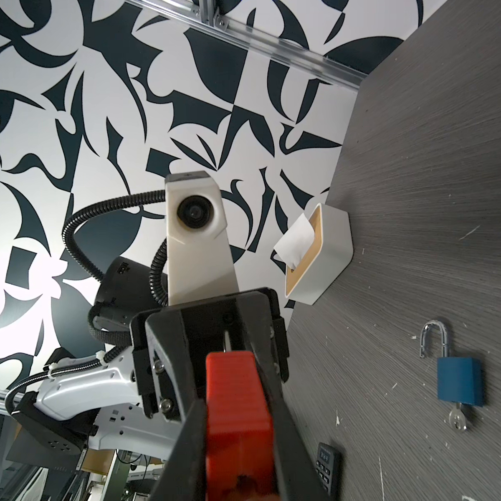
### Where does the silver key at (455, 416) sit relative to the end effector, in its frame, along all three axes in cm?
18.6 cm right, then 13.4 cm down, then 9.0 cm forward.

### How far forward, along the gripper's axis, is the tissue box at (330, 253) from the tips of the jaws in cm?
About 37.6 cm.

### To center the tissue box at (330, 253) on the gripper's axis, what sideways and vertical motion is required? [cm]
16.5 cm right, then 13.3 cm down.

